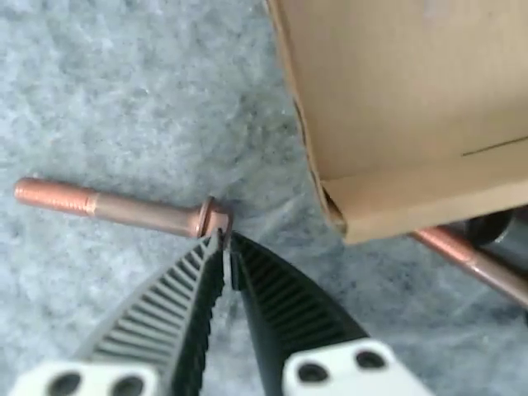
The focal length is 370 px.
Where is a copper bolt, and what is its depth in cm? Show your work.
Location: (199, 222)
Edge pixels: (16, 197), (231, 220)
Size in pixels = sqrt((231 - 16)^2 + (220 - 197)^2) = 216 px
Physical size: about 7.8 cm
Depth = focal length * physical size / size in pixels = 370 * 7.8 / 216 = 13.4 cm
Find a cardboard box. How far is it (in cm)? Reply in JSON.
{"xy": [409, 88], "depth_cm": 13.4}
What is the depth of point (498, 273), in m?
0.136
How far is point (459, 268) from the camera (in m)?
0.141
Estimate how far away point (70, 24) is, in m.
0.133
